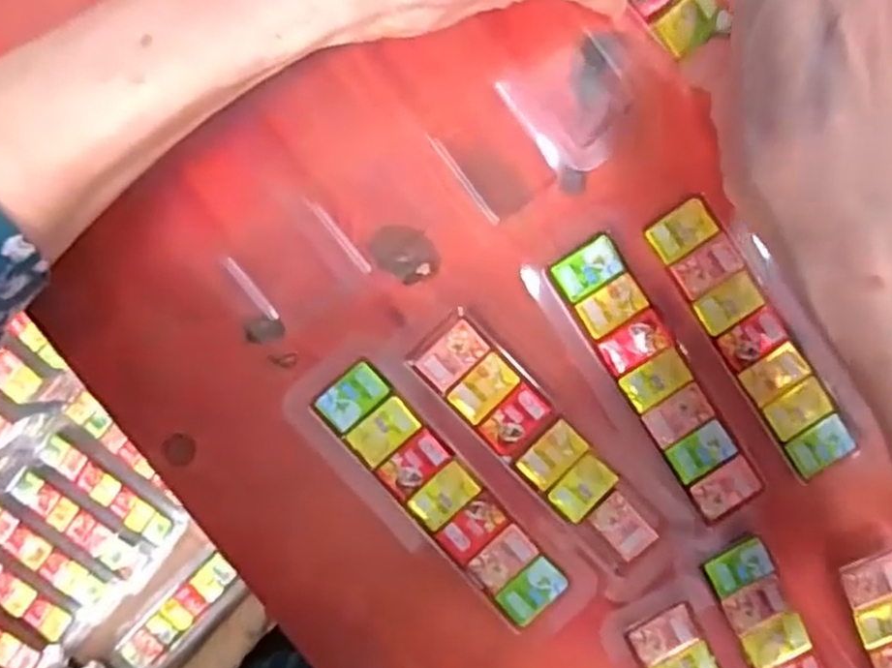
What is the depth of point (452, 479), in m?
0.28
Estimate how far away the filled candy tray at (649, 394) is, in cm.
28.9
